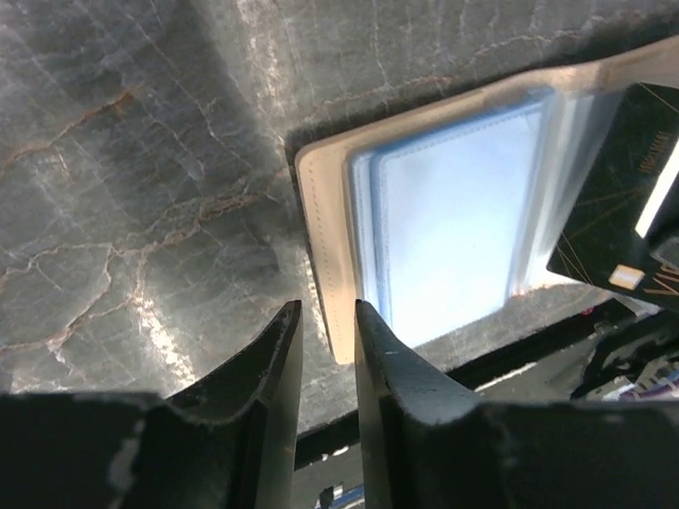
point (417, 77) camera distance (mm) = 126
foreground pick, point (299, 210) vs point (162, 118) = point (162, 118)
range offset point (562, 314) behind point (451, 88) (mm) = 119
point (255, 218) distance from viewpoint (mm) = 134
point (137, 329) depth (mm) = 142
line length point (451, 88) to point (137, 329) (mm) = 120
